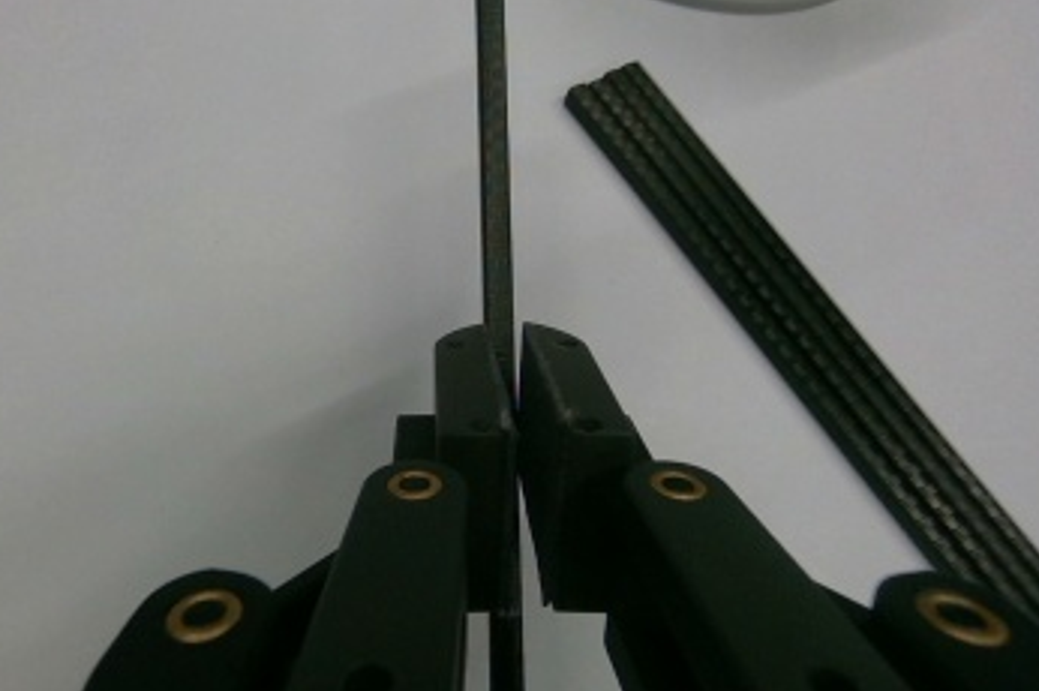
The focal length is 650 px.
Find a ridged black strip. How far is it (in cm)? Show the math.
Position in the image: (962, 530)
Edge pixels: (595, 83), (1032, 614)
Apparent size = √((1032 − 595)² + (614 − 83)²) = 688 px
Physical size ≈ 15.4 cm
Distance = focal length × physical size ÷ apparent size = 650 × 15.4 ÷ 688 = 14.5 cm
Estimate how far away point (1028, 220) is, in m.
0.18
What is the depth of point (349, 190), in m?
0.16
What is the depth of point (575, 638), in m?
0.11
